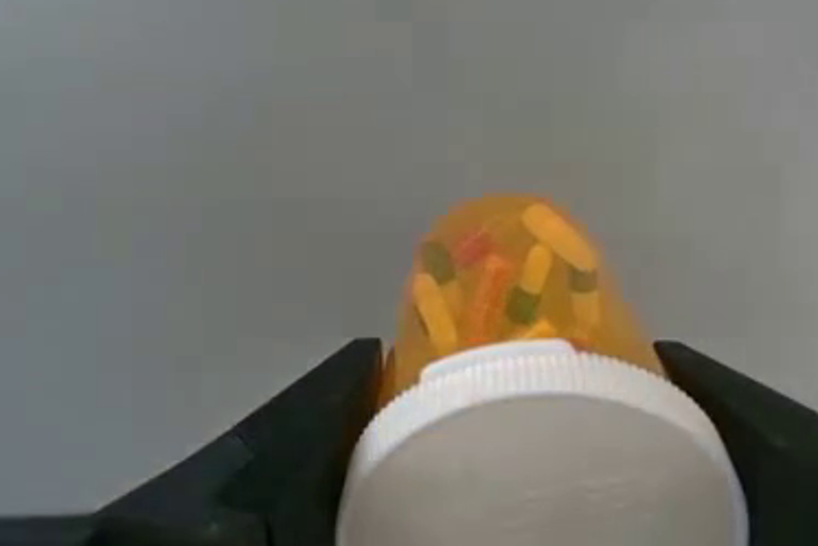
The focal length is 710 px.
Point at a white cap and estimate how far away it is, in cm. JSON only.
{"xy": [542, 505], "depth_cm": 7.1}
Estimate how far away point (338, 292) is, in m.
0.194
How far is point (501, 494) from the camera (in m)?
0.071
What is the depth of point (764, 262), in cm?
19.4
